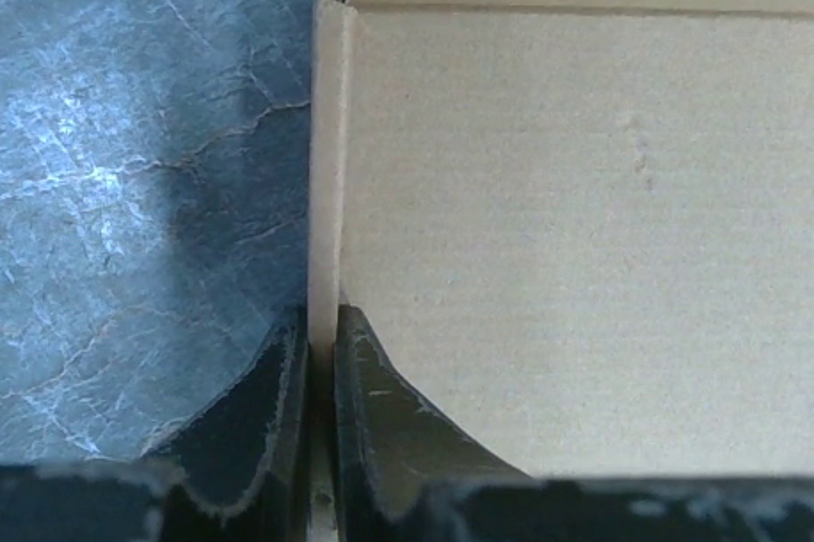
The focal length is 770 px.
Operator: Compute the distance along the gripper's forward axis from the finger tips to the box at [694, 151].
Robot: 2.6 cm.
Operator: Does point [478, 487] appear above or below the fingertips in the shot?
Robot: Below.
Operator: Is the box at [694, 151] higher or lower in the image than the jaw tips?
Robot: Higher.
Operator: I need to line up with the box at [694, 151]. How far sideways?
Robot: 7.3 cm to the right.
